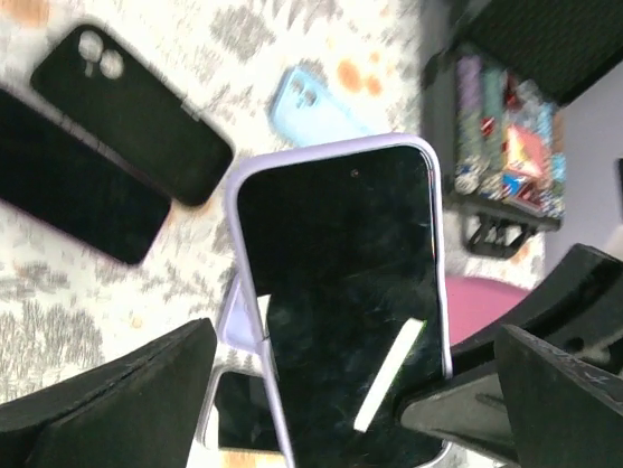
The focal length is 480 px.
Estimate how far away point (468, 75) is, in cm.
62.5
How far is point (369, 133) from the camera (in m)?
0.58
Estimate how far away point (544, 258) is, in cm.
92.5
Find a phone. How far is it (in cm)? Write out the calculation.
Location: (11, 153)
Edge pixels: (30, 214), (72, 137)
Size in the image = √((72 − 30)² + (214 − 137)²) = 88 px
Actual size ≈ 6.3 cm
Depth = focal length × actual size / size in the image = 480 × 6.3 / 88 = 34.4 cm
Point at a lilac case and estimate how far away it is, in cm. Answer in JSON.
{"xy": [311, 153], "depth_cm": 15.9}
